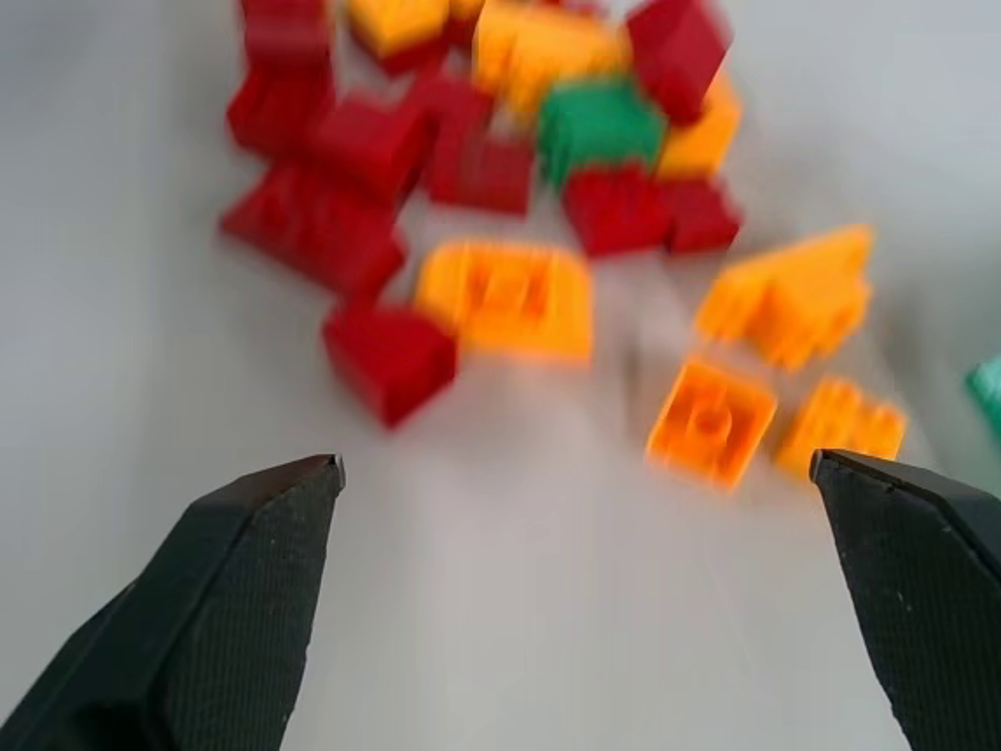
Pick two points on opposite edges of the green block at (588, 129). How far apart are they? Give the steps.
Real size ≈ 4.3 cm
Endpoints: (538, 141), (659, 113)
Apparent size = √((659 - 538)² + (141 - 113)²) = 124 px
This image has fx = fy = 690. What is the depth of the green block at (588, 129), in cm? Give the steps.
Distance from the camera = focal length × real size / apparent size = 690 × 4.3 / 124 = 23.9 cm
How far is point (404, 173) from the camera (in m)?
0.227
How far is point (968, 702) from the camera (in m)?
0.068
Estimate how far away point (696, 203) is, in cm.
24.3
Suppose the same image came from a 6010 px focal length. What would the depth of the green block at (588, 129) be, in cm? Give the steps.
Distance from the camera = focal length × real size / apparent size = 6010 × 4.3 / 124 = 208.4 cm
